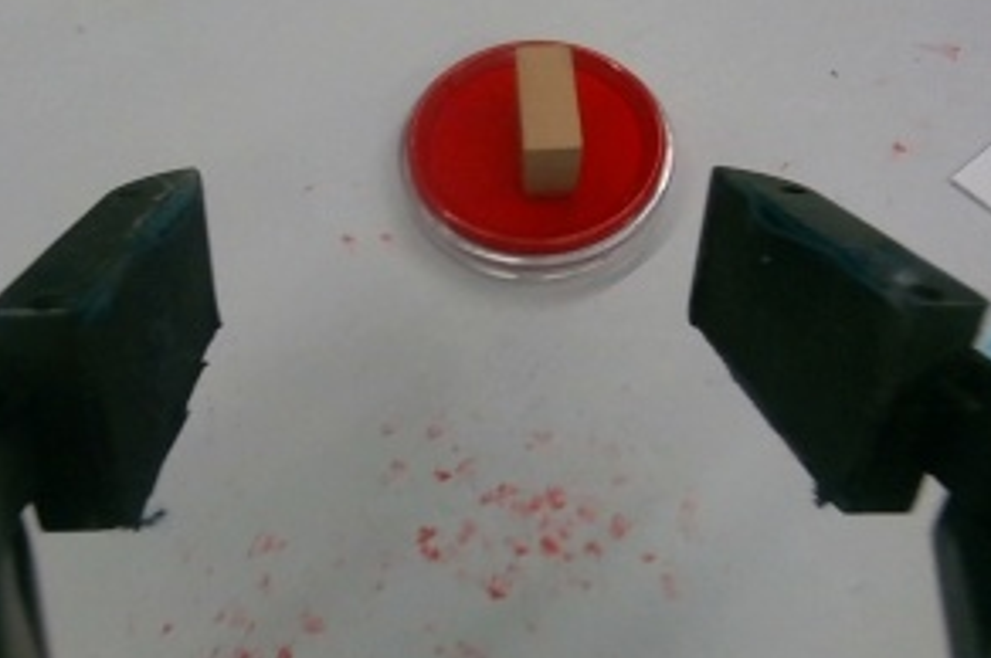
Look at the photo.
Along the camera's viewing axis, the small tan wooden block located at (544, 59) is 200 mm out.
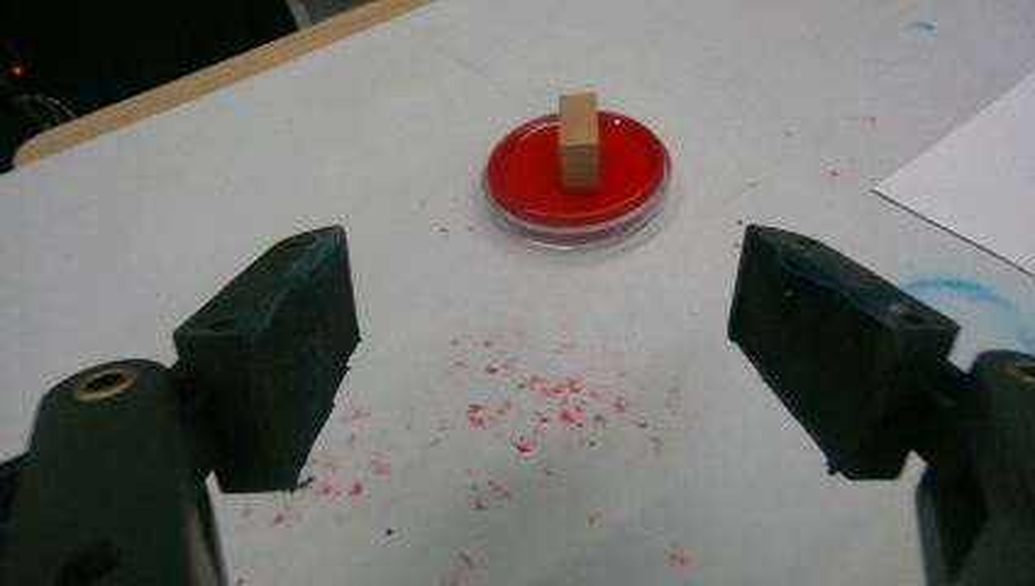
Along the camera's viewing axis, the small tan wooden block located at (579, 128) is 207 mm out.
